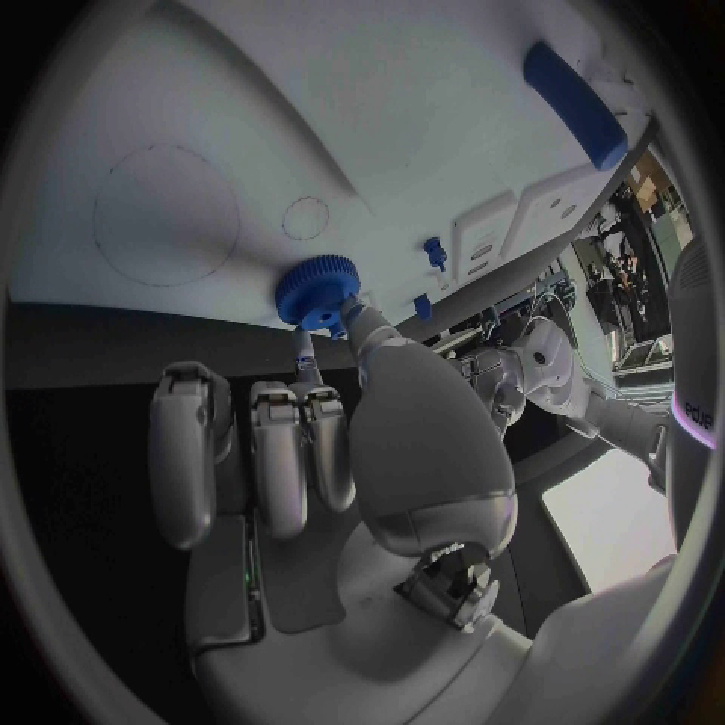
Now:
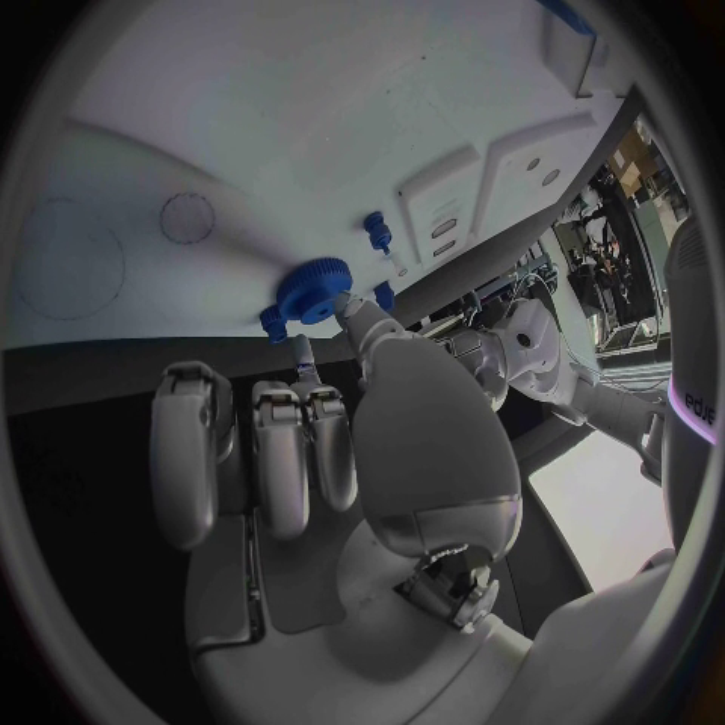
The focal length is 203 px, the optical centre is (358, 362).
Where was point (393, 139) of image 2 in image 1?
[460, 186]
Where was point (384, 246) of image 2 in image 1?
[441, 265]
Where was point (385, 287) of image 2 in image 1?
[424, 299]
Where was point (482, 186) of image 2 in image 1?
[514, 219]
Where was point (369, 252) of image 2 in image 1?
[421, 268]
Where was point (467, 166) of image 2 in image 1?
[507, 207]
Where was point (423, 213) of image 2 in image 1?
[469, 241]
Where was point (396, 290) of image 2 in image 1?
[432, 302]
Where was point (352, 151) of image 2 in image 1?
[432, 192]
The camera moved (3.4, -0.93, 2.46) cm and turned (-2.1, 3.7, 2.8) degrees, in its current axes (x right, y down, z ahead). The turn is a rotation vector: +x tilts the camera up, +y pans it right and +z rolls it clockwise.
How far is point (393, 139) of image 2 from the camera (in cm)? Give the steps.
In image 1: (460, 186)
Lens distortion: too large to triangulate
Depth by eye ~ 6.8 cm
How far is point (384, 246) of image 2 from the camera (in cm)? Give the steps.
In image 1: (441, 265)
Lens distortion: too large to triangulate
Depth by eye ~ 11.4 cm
